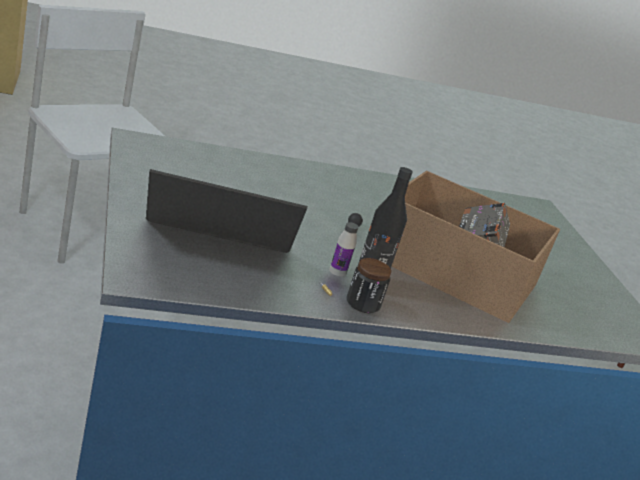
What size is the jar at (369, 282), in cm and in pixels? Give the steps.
Actual size ≈ 12.0 cm
Edge pixels: (360, 311), (377, 260)
Size in pixels = √((377 - 360)² + (311 - 260)²) = 54 px
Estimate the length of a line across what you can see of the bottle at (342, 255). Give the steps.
Actual size ≈ 13.4 cm
Edge pixels: (336, 275), (353, 223)
Size in pixels = √((353 - 336)² + (275 - 223)²) = 55 px
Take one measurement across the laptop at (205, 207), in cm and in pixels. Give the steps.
Actual size ≈ 35.0 cm
Edge pixels: (147, 194), (298, 230)
Size in pixels = √((298 - 147)² + (230 - 194)²) = 155 px
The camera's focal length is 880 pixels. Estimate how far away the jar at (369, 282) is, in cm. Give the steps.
Depth = focal length × actual size / size in pixels = 880 × 12.0 / 54 = 195.6 cm
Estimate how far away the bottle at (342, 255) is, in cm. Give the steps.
Depth = focal length × actual size / size in pixels = 880 × 13.4 / 55 = 214.4 cm
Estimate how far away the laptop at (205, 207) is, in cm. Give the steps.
Depth = focal length × actual size / size in pixels = 880 × 35.0 / 155 = 198.7 cm
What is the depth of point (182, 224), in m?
2.071
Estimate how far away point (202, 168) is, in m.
2.413
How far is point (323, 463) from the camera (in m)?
1.633
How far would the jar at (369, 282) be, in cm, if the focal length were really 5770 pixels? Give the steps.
Depth = focal length × actual size / size in pixels = 5770 × 12.0 / 54 = 1282.2 cm
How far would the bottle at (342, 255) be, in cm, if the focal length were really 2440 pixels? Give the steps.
Depth = focal length × actual size / size in pixels = 2440 × 13.4 / 55 = 594.5 cm
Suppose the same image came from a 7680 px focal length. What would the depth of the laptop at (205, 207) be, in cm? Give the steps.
Depth = focal length × actual size / size in pixels = 7680 × 35.0 / 155 = 1734.2 cm
